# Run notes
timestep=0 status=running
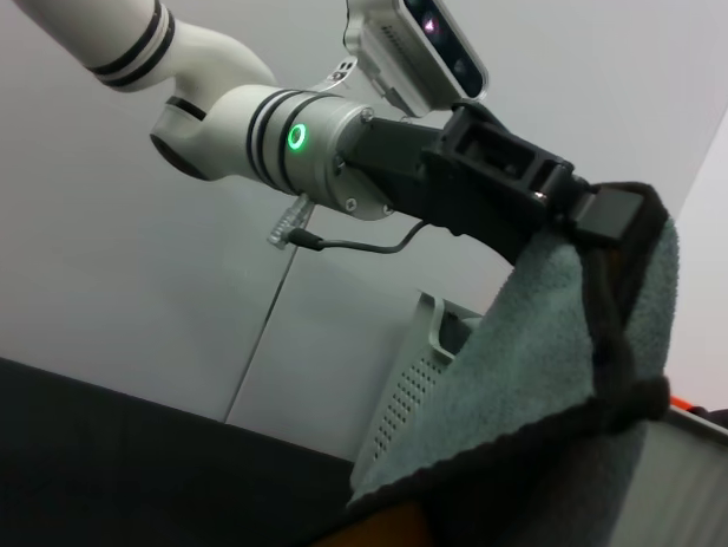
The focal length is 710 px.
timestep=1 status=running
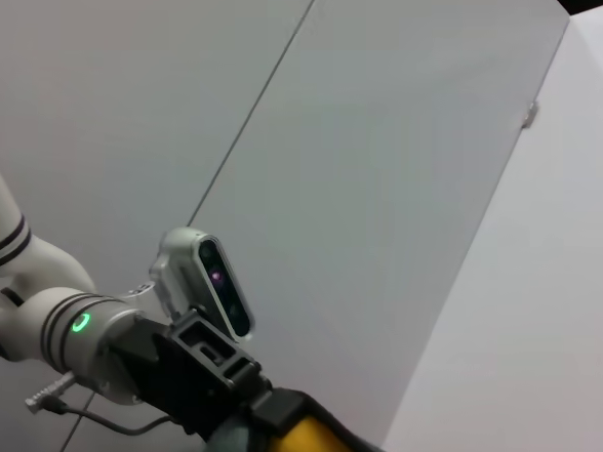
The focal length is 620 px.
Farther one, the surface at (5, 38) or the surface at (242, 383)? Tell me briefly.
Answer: The surface at (5, 38) is the more distant one.
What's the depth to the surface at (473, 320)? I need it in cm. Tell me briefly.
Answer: The depth is 85.6 centimetres.
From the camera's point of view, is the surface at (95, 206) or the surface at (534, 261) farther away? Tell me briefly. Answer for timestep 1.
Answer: That would be the surface at (534, 261).
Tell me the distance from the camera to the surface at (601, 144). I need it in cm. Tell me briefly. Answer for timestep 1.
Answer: Close to 84.9 centimetres.
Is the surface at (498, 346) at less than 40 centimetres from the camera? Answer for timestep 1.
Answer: no
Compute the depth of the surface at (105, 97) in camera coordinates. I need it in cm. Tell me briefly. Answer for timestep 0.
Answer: The surface at (105, 97) sits about 61.1 centimetres away.
